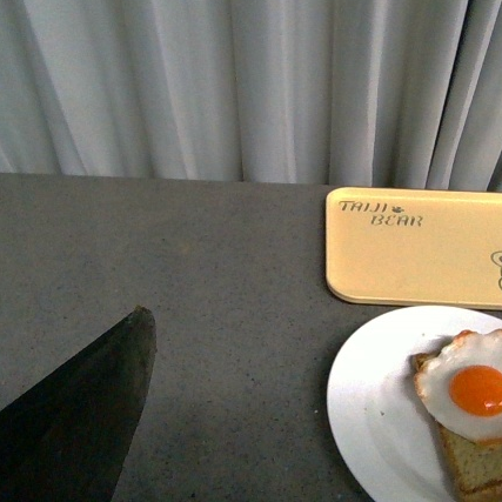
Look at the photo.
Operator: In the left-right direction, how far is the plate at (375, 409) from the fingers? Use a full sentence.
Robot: The lateral shift required before the jaws line up with the plate at (375, 409) is 5.0 cm to the right.
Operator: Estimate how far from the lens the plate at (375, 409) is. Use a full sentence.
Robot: By my estimate, the plate at (375, 409) is 35.8 cm from the camera.
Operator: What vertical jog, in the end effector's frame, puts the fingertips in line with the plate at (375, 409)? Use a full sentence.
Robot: The vertical component of the plate at (375, 409)'s offset from the gripper axis, in the wrist image, is 23.1 cm down.
